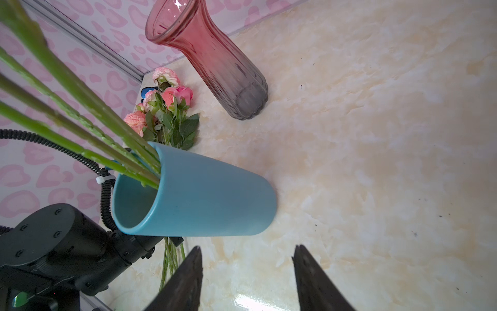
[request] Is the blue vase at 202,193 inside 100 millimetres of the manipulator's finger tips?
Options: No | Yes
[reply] Yes
